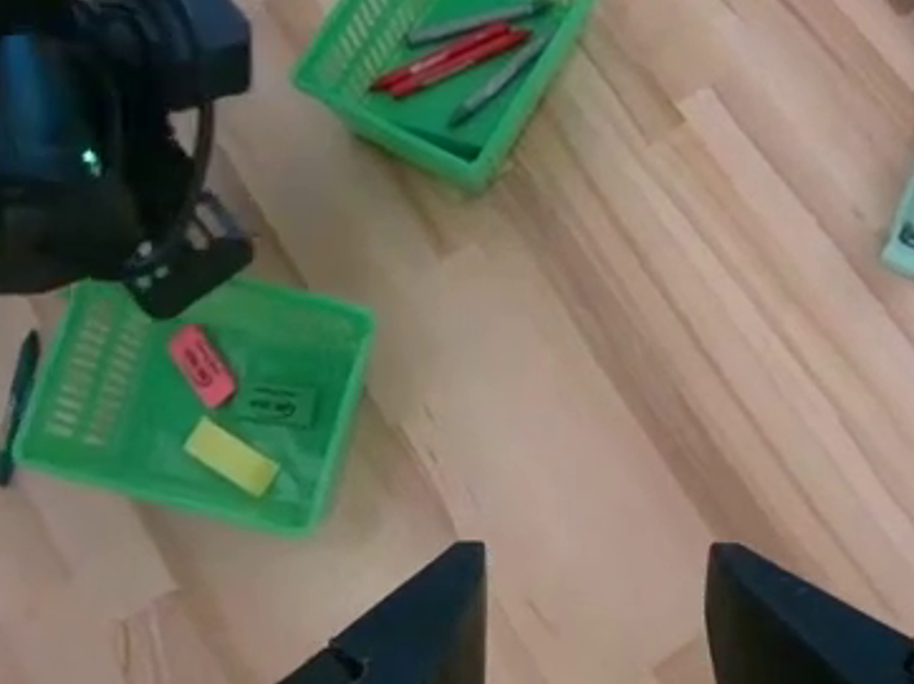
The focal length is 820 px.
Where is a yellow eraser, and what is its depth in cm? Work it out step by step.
Location: (218, 450)
Edge pixels: (192, 432), (270, 484)
Size in the image = √((270 − 192)² + (484 − 432)²) = 94 px
True size ≈ 5.0 cm
Distance from the camera = focal length × true size / size in the image = 820 × 5.0 / 94 = 43.6 cm
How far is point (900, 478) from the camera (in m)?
0.421
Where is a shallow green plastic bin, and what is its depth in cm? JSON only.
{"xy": [112, 417], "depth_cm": 43.4}
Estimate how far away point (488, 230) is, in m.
0.457
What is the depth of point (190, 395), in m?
0.444
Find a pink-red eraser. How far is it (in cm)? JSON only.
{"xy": [208, 374], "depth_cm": 43.7}
